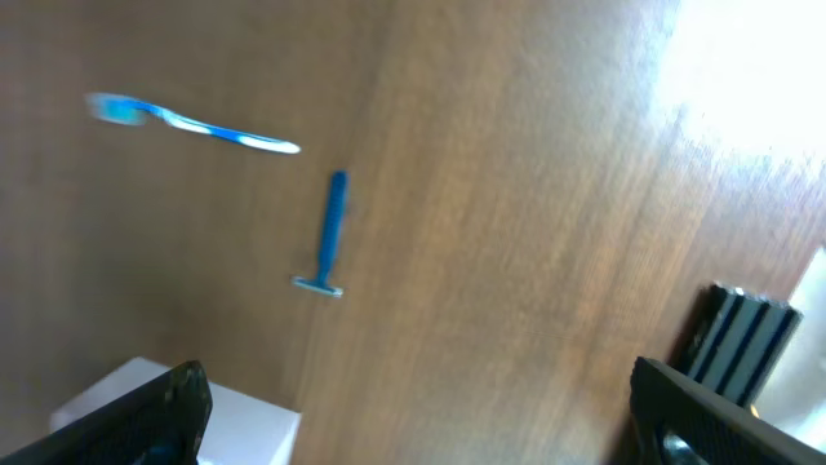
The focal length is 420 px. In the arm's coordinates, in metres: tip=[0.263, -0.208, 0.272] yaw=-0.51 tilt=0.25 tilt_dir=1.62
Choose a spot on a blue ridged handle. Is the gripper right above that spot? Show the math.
Blue ridged handle: at (337, 199)
Where the gripper would land: (454, 204)
Offset right in the image ≈ -0.104 m
Offset up in the image ≈ 0.001 m
Image right, in the arm's axes = (cos(yaw), sin(yaw)) = (cos(-0.51), sin(-0.51)) = (0.873, -0.488)
Image up, in the arm's axes = (-sin(yaw), cos(yaw)) = (0.488, 0.873)
Move = offset right · image right + offset up · image up = -0.104 · (0.873, -0.488) + 0.001 · (0.488, 0.873) = (-0.090, 0.052) m
Goal = tip + move = (0.263, -0.208) + (-0.090, 0.052) = (0.173, -0.156) m
Distance to move = √((-0.090)² + 0.052²) = 0.104 m
Lined up (within 0.02 m)? 0.104 ≥ 0.02, so no
